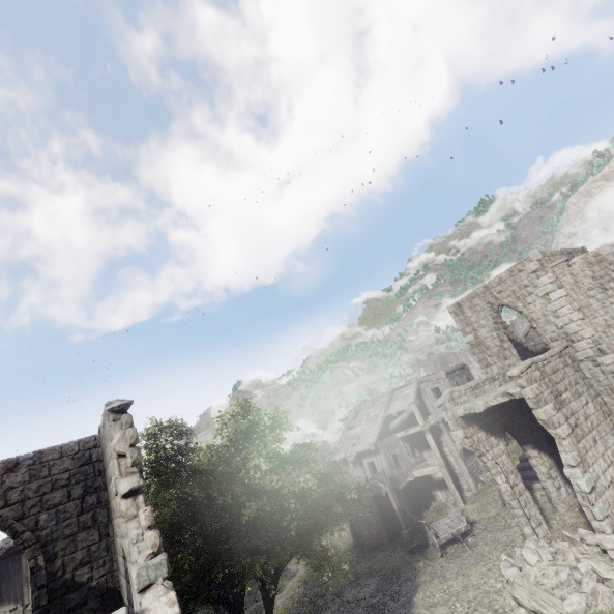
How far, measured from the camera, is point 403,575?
17.2 m

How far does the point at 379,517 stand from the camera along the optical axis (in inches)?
903

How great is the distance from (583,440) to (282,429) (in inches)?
469

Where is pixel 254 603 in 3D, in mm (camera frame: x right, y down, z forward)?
(-3734, 21042, 23638)

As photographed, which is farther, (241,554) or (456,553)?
(456,553)

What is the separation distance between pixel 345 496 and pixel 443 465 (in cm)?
1049

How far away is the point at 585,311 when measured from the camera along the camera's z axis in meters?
15.2

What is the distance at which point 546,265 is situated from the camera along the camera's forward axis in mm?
16136

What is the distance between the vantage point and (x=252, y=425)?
1504cm

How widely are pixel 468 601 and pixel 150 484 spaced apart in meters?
13.3

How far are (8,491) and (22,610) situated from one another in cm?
1401

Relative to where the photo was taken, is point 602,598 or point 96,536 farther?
point 602,598

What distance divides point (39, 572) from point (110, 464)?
3.60 m

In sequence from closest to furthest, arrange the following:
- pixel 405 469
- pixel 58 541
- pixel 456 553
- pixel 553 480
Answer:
pixel 58 541 < pixel 553 480 < pixel 456 553 < pixel 405 469

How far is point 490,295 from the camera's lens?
18585 millimetres

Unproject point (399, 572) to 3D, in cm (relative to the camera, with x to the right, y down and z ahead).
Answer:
(486, 1399, 1753)

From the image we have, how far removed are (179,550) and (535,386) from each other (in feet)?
47.9

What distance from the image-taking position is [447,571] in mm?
15508

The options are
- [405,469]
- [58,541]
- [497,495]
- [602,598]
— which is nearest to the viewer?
[58,541]

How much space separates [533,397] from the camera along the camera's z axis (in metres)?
12.7

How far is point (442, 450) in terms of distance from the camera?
24.9 m

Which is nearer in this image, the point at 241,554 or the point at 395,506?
the point at 241,554

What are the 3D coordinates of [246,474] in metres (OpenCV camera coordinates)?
(-2.26, 6.34, 12.52)
